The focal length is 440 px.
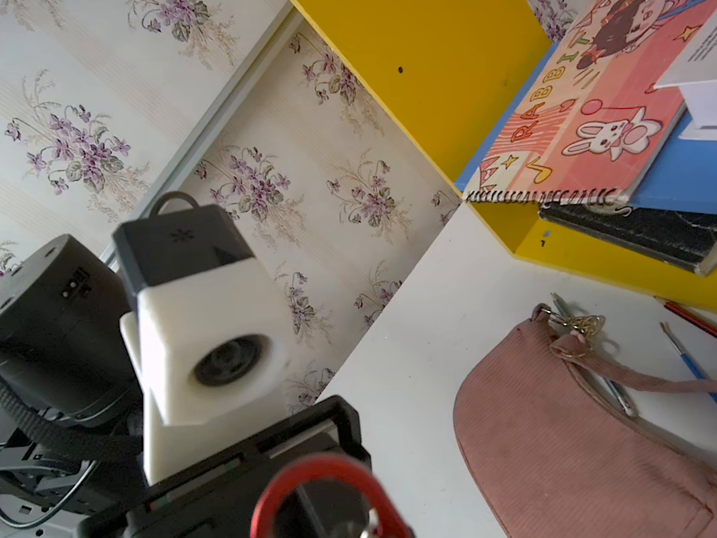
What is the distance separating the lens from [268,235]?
2.415 ft

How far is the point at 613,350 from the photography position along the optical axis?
1.358 ft

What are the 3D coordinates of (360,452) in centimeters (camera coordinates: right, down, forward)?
(0.1, 7.1, 17.7)

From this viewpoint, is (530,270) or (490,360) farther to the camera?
(530,270)

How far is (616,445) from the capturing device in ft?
1.166

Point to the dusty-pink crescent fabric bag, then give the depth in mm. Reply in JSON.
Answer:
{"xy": [602, 491], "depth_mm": 344}

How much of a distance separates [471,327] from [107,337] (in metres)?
0.474

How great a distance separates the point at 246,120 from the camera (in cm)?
68.6

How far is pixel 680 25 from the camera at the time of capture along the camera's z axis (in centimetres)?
37.0

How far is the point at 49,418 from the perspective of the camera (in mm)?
190

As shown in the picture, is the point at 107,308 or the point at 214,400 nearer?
the point at 214,400

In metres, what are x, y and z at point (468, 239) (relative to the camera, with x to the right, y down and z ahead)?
(0.175, -0.041, 0.697)

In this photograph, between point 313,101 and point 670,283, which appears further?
point 313,101

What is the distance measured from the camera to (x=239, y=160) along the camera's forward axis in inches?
27.42

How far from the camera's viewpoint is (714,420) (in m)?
0.321

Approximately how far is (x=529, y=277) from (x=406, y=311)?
0.720 ft

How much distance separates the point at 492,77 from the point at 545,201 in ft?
0.694

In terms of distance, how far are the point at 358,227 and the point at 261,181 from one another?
0.183 metres
